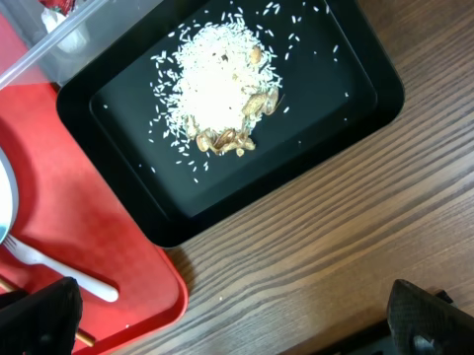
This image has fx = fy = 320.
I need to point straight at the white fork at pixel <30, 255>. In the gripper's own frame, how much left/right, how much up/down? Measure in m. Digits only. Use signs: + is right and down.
-0.250, 0.177
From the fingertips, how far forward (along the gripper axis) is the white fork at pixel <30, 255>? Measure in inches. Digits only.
9.4
